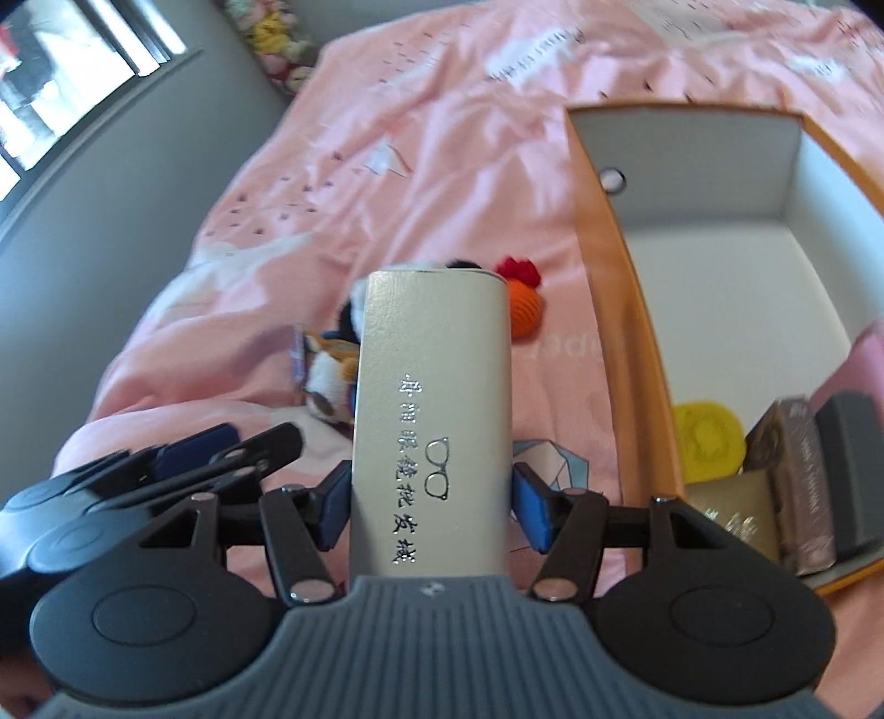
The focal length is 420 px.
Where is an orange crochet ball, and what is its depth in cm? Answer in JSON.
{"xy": [526, 305], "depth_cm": 27.6}
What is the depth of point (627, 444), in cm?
19.6
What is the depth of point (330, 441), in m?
0.272
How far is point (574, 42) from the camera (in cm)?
41.8
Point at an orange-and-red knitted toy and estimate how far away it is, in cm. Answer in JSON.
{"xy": [520, 273], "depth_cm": 27.7}
